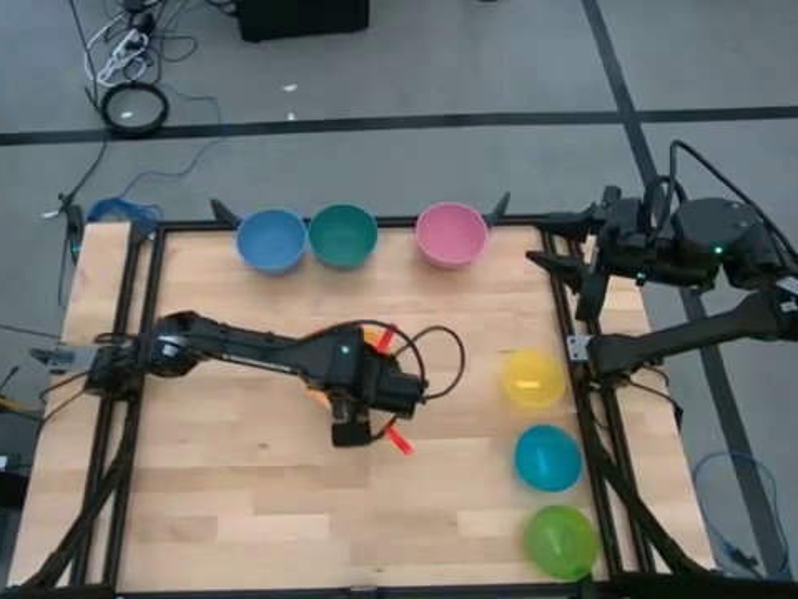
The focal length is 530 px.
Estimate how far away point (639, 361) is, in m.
0.892
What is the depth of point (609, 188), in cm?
67.9
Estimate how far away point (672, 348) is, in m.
0.858
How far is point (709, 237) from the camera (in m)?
0.541
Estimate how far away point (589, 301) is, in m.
0.612
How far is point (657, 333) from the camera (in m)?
0.880
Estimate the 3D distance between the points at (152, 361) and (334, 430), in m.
0.286
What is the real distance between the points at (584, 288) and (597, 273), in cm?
2.6
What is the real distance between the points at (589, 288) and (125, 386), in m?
0.743
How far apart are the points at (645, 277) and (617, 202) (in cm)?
10.2
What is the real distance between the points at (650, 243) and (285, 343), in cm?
45.7
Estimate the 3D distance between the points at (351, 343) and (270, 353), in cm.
10.2
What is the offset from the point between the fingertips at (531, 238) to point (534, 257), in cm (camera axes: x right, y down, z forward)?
-0.2, 2.6, -1.9
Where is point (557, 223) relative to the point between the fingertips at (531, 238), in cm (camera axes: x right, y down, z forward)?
3.3, -1.9, -0.6
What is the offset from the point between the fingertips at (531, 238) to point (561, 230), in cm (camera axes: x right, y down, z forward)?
4.1, -1.2, 0.4
